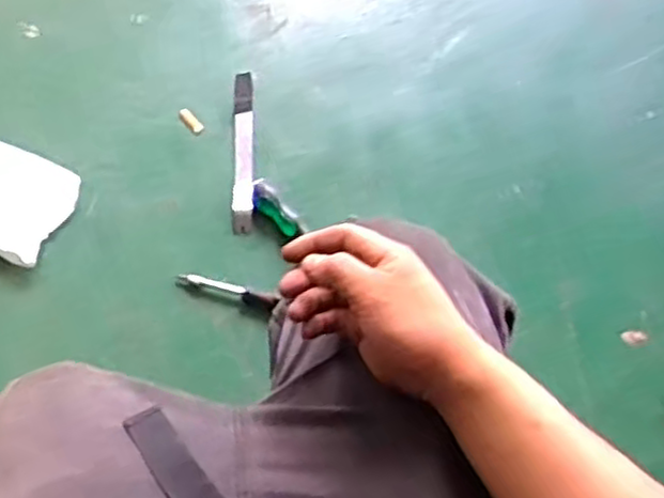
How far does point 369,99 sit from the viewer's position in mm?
1063

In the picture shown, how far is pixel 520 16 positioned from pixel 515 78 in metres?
0.084

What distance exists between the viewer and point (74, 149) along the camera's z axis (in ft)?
3.287

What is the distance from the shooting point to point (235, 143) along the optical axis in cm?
103.7

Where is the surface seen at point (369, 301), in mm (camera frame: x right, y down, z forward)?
(24, 35, 520)

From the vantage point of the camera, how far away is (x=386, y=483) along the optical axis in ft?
1.753

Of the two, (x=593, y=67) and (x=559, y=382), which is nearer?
(x=559, y=382)

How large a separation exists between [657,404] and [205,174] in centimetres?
62.5

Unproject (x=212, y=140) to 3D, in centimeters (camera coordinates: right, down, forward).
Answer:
(-16.0, -14.3, 103.2)

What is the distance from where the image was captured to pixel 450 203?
1.028 metres

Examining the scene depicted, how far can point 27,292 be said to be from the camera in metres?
0.930

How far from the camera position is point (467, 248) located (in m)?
1.030

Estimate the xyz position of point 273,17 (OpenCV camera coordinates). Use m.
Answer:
(-0.084, -0.322, 1.103)

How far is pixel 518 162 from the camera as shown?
3.447 ft

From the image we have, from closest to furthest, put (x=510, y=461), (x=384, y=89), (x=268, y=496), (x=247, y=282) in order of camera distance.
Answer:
(x=510, y=461), (x=268, y=496), (x=247, y=282), (x=384, y=89)

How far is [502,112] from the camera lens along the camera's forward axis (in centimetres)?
108.7

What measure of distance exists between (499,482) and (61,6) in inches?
34.57

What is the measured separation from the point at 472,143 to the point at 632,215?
0.216 meters

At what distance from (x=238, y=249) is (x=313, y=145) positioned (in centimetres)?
19.2

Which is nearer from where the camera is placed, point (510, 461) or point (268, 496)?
point (510, 461)

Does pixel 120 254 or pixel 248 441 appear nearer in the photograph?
pixel 248 441

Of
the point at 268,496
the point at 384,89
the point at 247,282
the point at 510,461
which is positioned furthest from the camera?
the point at 384,89

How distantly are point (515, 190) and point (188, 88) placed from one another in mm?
452
